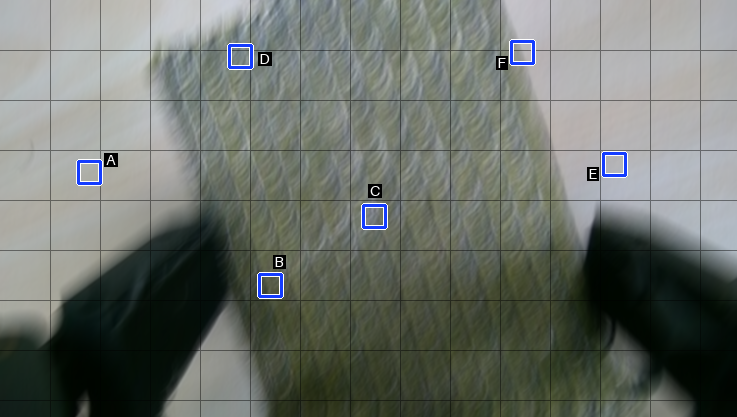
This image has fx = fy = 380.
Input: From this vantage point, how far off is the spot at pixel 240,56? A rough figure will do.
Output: 94 mm.
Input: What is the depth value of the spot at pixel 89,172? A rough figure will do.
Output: 125 mm.
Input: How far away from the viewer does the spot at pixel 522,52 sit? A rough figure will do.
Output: 111 mm.
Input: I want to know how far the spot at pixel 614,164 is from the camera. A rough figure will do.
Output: 110 mm.
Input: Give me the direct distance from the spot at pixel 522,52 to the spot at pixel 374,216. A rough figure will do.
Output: 68 mm.
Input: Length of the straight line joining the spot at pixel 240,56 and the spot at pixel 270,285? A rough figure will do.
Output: 58 mm.
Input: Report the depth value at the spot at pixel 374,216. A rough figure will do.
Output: 92 mm.
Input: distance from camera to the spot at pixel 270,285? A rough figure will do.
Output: 94 mm.
